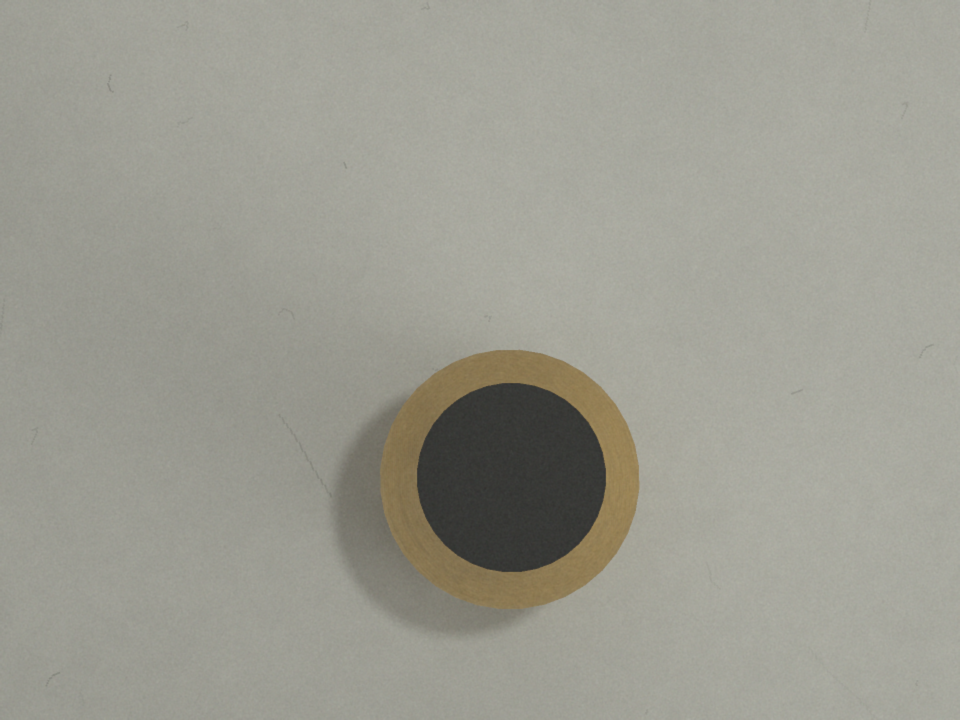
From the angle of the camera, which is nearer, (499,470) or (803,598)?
(499,470)

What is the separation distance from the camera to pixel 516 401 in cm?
45.9

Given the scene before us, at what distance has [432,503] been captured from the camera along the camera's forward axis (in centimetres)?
45.8

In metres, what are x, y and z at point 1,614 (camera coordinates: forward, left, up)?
(0.575, 0.095, -0.050)

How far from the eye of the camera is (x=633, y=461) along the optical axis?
492 mm

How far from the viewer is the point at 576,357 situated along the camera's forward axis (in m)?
0.577

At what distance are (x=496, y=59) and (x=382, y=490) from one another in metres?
0.121

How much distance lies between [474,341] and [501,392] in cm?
11.8

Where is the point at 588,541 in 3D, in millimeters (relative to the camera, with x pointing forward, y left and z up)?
(480, -18, -30)

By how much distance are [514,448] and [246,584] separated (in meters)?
0.131

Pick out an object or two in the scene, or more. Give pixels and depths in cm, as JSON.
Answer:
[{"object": "bottle", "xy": [509, 479], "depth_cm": 45.9}]

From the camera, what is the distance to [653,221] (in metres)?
0.578

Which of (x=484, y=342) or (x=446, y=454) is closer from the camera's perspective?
(x=446, y=454)

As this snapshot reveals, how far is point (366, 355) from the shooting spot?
1.893 ft

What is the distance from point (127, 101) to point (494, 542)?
163 millimetres

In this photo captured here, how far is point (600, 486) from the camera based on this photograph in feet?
1.504

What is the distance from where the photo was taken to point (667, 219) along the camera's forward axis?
0.578m

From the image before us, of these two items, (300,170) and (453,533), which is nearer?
(453,533)
